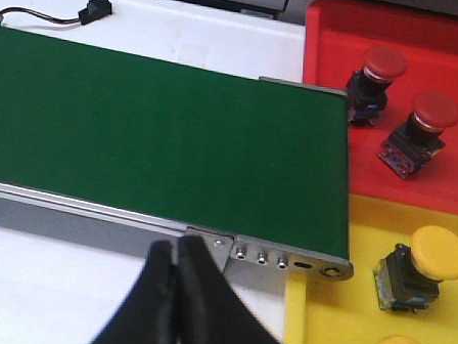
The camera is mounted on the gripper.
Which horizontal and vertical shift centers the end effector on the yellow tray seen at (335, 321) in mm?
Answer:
right by 117 millimeters and down by 188 millimeters
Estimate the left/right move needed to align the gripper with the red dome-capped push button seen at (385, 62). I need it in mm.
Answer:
right by 179 millimeters
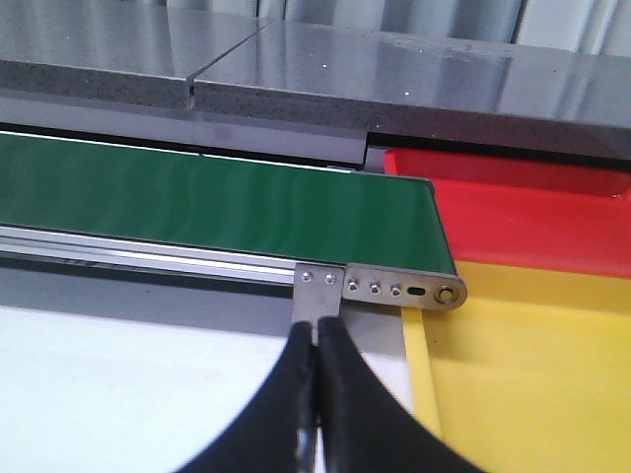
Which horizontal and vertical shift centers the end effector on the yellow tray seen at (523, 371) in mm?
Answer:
right by 143 millimeters and down by 145 millimeters
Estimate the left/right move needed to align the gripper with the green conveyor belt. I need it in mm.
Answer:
left by 21 millimeters
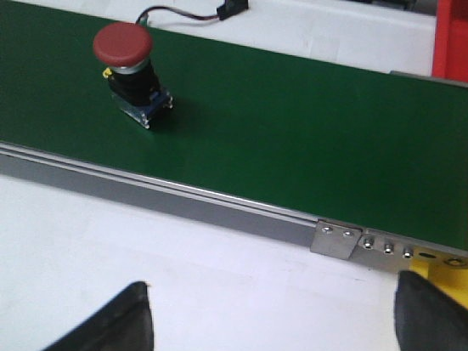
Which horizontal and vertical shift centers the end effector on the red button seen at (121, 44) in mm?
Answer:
left by 102 millimeters and up by 66 millimeters
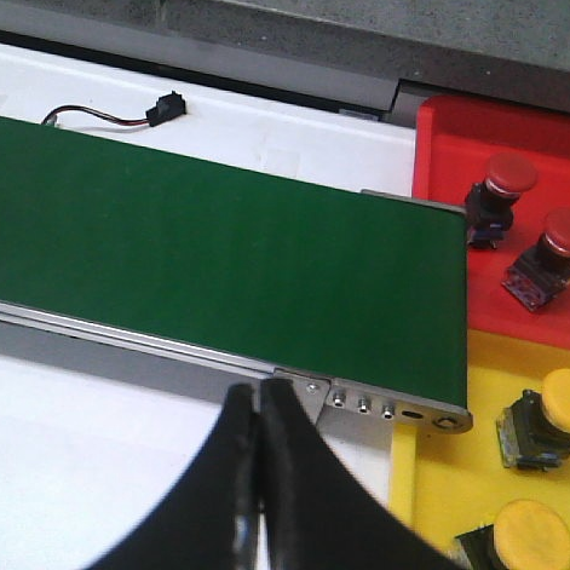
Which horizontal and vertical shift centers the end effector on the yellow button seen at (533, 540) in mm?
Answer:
right by 129 millimeters and down by 152 millimeters
